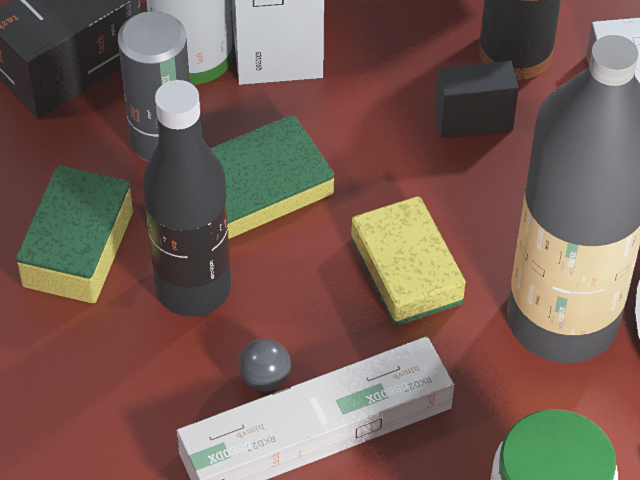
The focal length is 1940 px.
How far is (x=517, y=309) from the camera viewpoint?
1470mm

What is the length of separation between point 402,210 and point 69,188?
10.35 inches

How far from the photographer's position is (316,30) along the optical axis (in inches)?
62.87

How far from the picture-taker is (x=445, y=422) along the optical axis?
145.4 centimetres

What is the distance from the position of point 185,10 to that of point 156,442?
359 mm

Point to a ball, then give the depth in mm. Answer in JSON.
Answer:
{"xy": [264, 364], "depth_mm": 1439}

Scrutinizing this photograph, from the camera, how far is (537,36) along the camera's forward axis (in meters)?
1.606

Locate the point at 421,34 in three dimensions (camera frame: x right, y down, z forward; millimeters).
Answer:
(88, -178, 1677)

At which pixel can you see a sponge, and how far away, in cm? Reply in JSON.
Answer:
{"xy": [75, 234], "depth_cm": 150.2}

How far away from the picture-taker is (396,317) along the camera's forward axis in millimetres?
1493

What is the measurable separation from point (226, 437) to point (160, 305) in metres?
0.154

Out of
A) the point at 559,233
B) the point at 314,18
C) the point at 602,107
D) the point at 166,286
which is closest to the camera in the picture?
the point at 602,107

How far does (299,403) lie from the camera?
55.91 inches

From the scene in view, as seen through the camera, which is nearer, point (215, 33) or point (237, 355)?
point (237, 355)

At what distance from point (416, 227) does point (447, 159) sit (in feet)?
0.330

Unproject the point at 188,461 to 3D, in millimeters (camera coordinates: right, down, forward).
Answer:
(-95, 160, 1404)

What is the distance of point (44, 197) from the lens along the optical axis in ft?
4.995

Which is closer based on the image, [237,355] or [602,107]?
[602,107]

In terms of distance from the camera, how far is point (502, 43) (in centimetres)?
161.6
